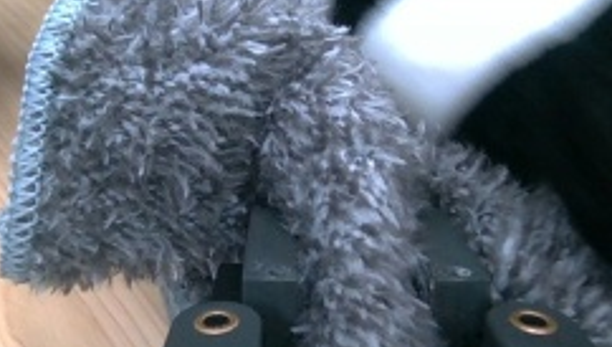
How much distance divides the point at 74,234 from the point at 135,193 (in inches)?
0.54

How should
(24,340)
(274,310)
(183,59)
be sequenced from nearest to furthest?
1. (274,310)
2. (183,59)
3. (24,340)

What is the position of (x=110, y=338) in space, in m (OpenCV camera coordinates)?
(-0.058, 0.049, 0.161)

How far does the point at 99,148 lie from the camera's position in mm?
96

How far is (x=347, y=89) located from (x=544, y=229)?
0.041 m

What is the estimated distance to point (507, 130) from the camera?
107 mm

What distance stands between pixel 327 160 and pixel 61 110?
0.048 metres

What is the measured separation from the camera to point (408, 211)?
0.283ft

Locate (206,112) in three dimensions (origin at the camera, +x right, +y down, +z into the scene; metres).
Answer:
(-0.017, -0.010, 0.095)

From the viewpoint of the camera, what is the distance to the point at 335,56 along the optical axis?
9.5 cm

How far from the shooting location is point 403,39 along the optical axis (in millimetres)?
123

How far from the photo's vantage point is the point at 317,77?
0.306 feet

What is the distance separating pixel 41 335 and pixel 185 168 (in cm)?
10.2

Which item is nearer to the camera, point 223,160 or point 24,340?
point 223,160

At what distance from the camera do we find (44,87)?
0.095 m

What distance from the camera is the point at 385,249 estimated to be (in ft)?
0.254

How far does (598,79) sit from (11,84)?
22.0 cm

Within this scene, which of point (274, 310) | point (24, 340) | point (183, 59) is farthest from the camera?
point (24, 340)

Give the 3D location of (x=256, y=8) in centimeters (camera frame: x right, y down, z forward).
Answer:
(-0.9, -2.9, 9.8)

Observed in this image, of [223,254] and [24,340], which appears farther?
[24,340]

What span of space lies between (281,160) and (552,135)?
60 millimetres

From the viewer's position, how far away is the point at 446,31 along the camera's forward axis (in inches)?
4.74
